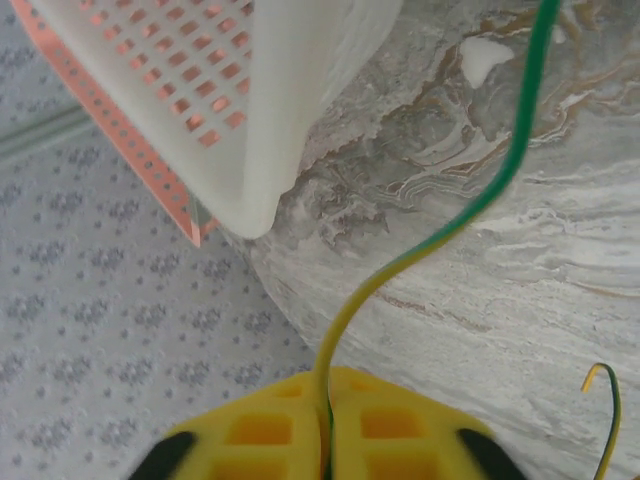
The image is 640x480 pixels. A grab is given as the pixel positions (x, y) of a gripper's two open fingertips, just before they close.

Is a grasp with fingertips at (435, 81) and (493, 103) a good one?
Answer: No

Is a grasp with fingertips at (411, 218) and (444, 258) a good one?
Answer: Yes

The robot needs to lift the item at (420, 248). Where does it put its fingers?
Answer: [[409, 222], [450, 247]]

